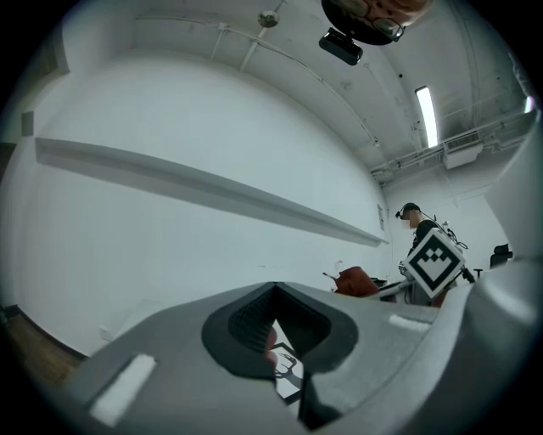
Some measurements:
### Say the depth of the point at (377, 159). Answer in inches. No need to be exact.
Its depth is about 81 inches.

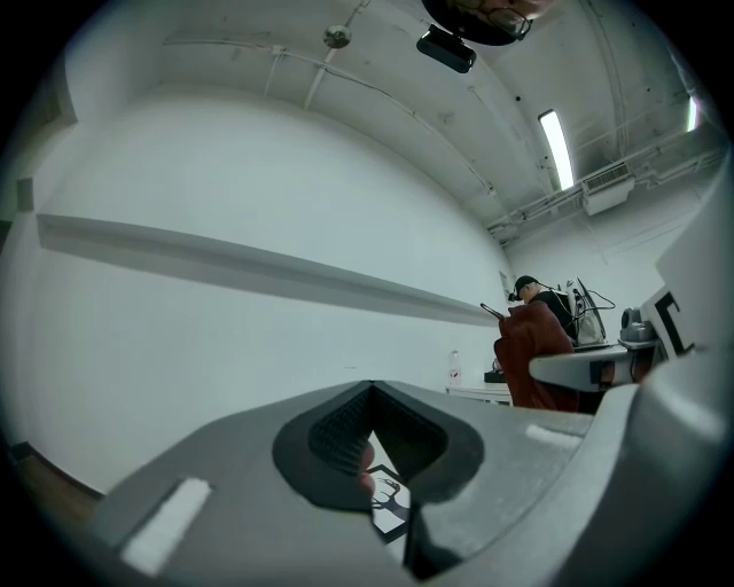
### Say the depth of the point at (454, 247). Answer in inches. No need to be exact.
Its depth is about 62 inches.

